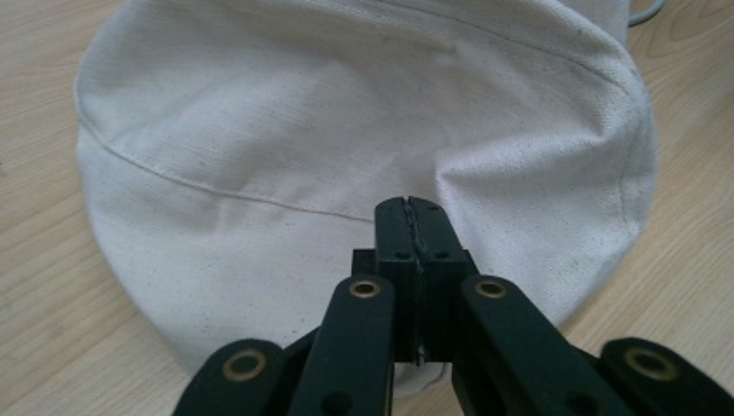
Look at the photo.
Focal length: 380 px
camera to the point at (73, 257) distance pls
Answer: 16.2 cm
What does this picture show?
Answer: A black robot gripper with its jaws closed is positioned over a piece of cream-colored fabric with stitched seams, lying on a light wood-grain surface.
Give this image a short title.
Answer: Gripper above cream fabric item
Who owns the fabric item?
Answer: Can't tell from the photo.
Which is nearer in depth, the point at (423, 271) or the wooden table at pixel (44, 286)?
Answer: the point at (423, 271)
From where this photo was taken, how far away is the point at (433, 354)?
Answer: 8.1 cm
